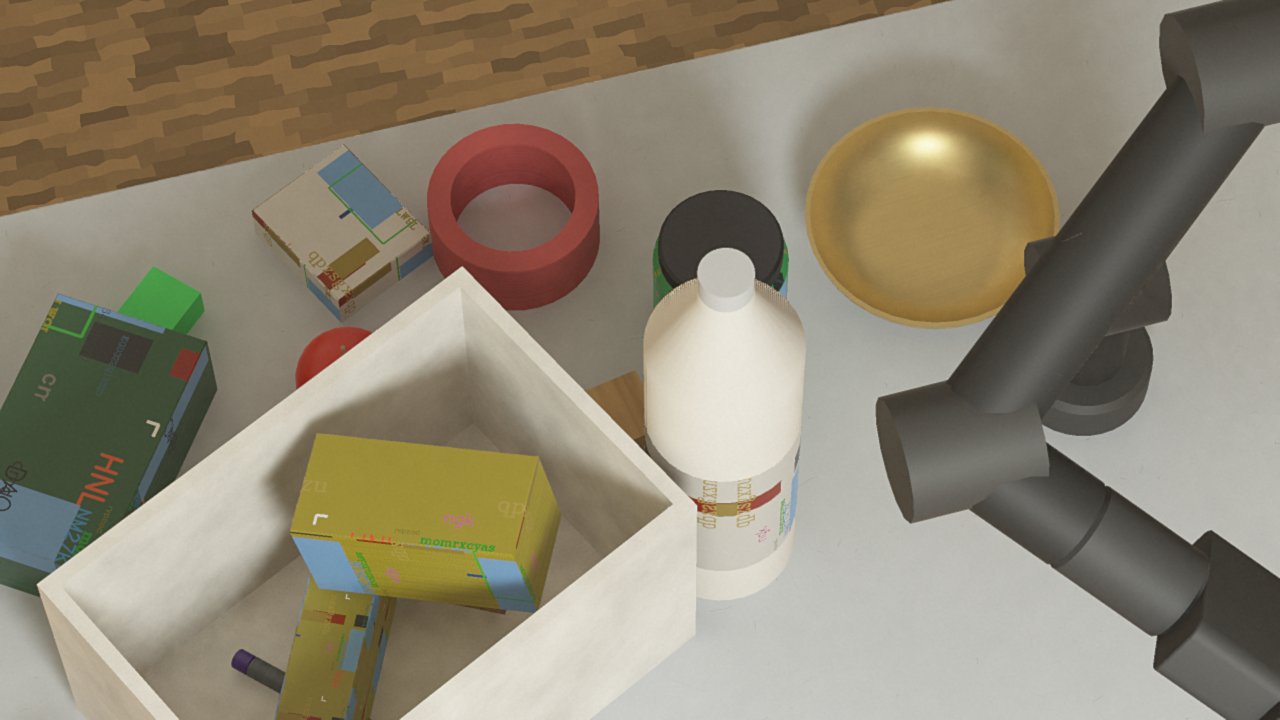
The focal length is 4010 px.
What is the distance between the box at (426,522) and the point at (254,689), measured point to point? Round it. Around 0.2 meters
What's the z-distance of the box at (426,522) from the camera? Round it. Around 2.2 meters
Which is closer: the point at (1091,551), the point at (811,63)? The point at (1091,551)
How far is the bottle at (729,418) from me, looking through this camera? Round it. Around 2.1 meters
